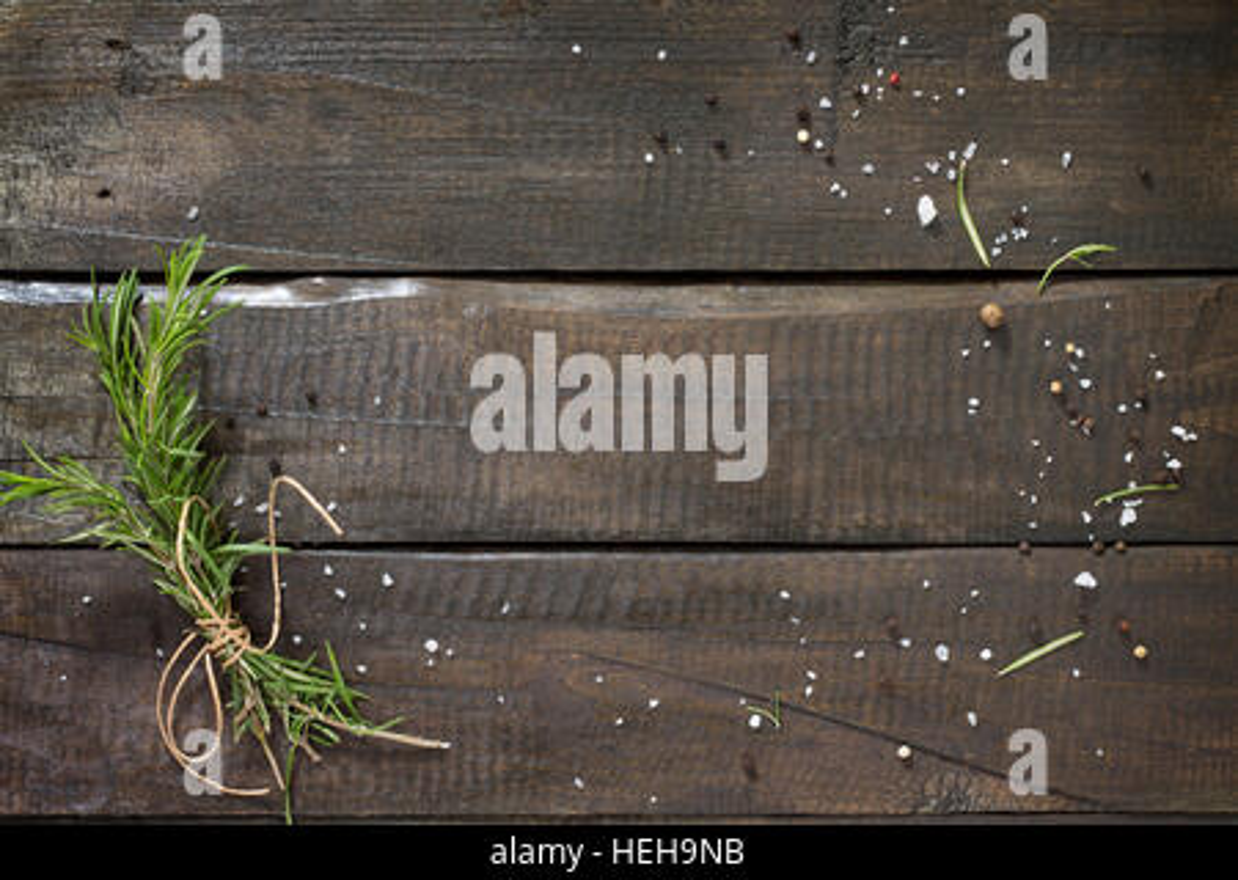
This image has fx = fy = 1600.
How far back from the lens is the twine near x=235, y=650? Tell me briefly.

In this image, the depth of the twine near x=235, y=650 is roughly 47.4 centimetres.

